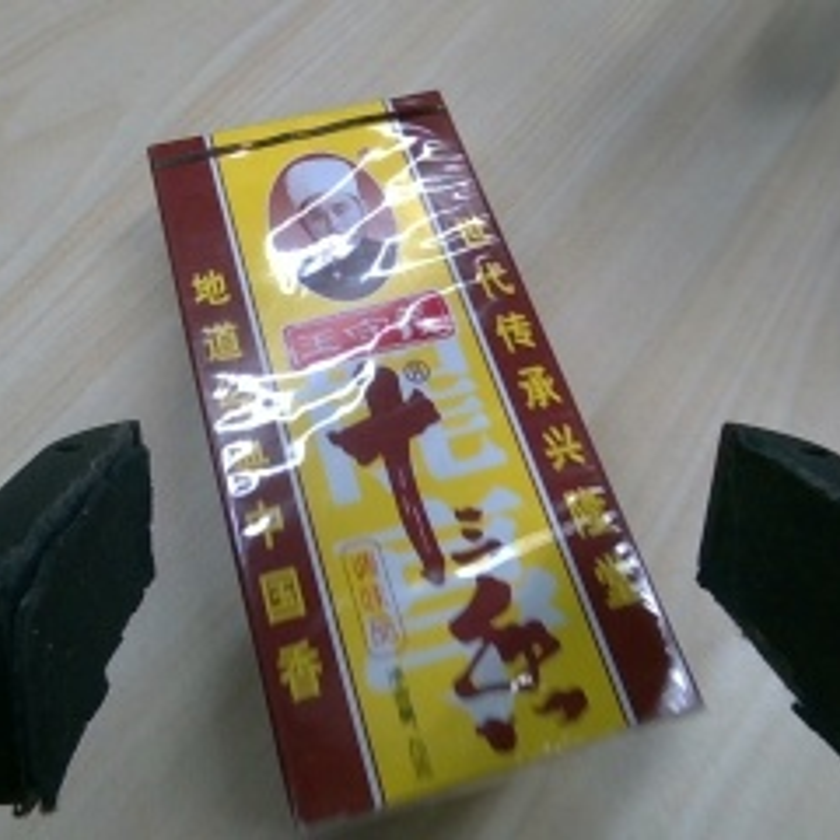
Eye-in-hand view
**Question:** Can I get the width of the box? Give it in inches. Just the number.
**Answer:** 2.3

